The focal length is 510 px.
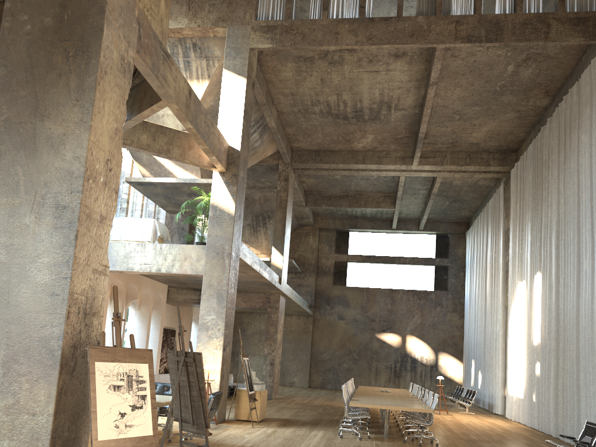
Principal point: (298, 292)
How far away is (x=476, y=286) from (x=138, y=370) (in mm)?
20869

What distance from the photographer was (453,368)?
87.3 ft

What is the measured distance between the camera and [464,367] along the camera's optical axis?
25278 millimetres

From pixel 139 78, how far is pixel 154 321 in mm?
10592

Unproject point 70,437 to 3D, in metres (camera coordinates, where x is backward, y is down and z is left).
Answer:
(-4.66, 1.32, 2.07)

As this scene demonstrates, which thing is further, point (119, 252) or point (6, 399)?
point (119, 252)

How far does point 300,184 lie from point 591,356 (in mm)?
14753

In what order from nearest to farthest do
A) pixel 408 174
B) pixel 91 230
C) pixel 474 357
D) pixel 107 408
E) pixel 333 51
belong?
1. pixel 107 408
2. pixel 91 230
3. pixel 333 51
4. pixel 408 174
5. pixel 474 357

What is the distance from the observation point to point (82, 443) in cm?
485

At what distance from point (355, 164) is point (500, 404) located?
33.2ft

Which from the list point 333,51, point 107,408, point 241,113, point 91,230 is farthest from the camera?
point 333,51

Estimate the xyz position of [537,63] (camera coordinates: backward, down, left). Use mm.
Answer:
(-12926, -5800, -6052)

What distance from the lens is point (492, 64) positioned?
13.1m

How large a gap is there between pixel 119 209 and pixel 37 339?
12.1 m

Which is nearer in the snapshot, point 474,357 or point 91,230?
point 91,230

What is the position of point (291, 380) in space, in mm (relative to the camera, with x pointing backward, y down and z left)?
(-27390, 4727, 327)

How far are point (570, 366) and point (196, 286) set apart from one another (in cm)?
1209

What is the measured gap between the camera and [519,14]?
11365 mm

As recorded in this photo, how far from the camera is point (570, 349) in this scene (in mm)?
11910

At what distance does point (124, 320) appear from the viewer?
479 cm

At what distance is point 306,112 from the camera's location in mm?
16366

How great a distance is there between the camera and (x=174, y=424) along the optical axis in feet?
34.9

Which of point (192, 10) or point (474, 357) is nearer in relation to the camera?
point (192, 10)
